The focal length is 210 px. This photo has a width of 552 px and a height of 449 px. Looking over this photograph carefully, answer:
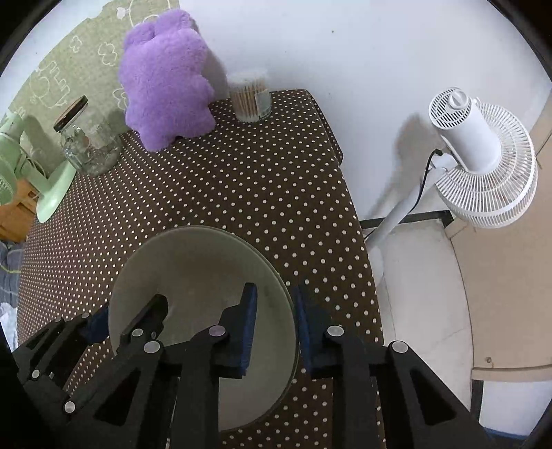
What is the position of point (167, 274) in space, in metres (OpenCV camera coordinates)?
(-0.075, 0.027, 0.135)

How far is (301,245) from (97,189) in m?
0.336

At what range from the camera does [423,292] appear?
0.797 meters

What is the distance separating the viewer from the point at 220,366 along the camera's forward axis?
64 mm

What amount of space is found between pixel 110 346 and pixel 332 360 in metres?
0.235

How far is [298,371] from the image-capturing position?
146mm

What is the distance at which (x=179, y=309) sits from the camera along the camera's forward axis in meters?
0.140

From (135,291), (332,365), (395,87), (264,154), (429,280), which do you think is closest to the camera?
(332,365)

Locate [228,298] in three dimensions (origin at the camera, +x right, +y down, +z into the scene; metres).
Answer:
(-0.031, 0.042, 0.138)

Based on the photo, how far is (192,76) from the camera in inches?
7.83

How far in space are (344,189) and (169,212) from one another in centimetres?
19.4

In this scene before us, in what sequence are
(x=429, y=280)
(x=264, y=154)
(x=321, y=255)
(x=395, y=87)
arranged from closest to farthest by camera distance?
1. (x=321, y=255)
2. (x=264, y=154)
3. (x=395, y=87)
4. (x=429, y=280)

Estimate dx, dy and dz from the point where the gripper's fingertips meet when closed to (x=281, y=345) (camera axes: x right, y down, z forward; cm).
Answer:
(0.3, 1.9, -3.0)

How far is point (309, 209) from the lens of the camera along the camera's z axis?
20.6 cm

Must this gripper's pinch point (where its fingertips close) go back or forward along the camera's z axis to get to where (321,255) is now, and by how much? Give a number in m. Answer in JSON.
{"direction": "forward", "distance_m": 0.057}

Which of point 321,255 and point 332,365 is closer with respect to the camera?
point 332,365

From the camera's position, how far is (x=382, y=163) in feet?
1.726

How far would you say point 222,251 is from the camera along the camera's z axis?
12.4cm

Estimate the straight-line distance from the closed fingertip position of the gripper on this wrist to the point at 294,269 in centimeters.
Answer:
5.7

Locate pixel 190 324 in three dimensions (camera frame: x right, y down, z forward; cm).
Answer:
(-6.1, 6.4, 13.9)

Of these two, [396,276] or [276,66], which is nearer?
[276,66]

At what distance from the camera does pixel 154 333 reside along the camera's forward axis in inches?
3.99

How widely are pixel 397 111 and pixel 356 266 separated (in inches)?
16.16

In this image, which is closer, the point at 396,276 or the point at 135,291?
the point at 135,291

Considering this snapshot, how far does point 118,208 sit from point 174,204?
0.099 metres

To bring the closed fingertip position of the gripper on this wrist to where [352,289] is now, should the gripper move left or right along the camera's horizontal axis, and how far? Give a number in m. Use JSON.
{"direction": "right", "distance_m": 0.066}

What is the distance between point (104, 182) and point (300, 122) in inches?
12.70
